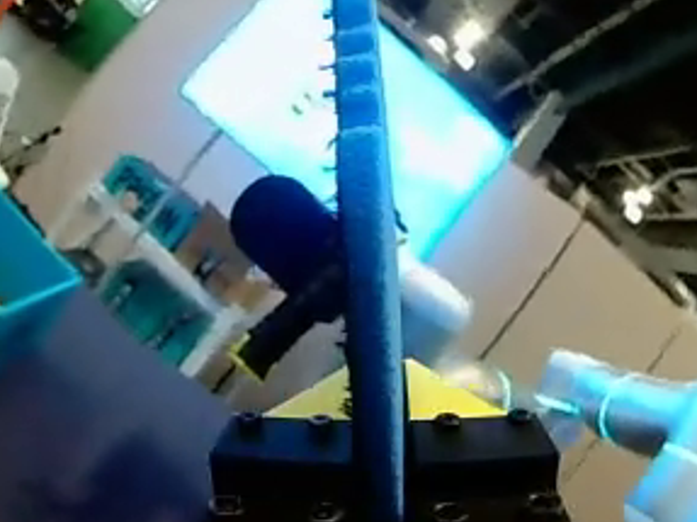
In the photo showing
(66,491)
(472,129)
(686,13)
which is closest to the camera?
(66,491)

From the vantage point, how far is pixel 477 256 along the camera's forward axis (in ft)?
7.057

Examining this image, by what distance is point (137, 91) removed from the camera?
93.25 inches

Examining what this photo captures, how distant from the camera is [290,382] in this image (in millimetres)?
2236

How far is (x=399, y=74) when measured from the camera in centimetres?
172.5

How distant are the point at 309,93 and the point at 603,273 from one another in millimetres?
1544

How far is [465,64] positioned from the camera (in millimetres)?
7212

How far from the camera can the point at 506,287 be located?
2.160m

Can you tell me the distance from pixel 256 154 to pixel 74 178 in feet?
4.357

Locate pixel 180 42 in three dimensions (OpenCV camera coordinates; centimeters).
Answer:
(-87.9, -108.0, 235.6)

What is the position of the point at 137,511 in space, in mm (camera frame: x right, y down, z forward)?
(-264, 324, 554)

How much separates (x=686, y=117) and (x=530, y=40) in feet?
7.546

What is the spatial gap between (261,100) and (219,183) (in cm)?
40.3

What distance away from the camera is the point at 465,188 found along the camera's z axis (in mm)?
1826

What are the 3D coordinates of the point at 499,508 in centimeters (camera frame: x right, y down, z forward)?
(2.3, 4.1, 7.3)

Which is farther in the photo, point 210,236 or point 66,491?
point 210,236

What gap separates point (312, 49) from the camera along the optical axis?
1.681m

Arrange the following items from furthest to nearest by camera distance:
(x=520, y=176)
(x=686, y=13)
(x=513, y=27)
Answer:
(x=513, y=27), (x=686, y=13), (x=520, y=176)

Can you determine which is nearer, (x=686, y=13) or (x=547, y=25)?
(x=686, y=13)

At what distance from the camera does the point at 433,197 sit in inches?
71.66

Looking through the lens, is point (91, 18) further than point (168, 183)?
Yes

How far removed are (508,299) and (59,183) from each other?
91.13 inches

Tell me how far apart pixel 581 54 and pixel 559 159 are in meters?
2.161
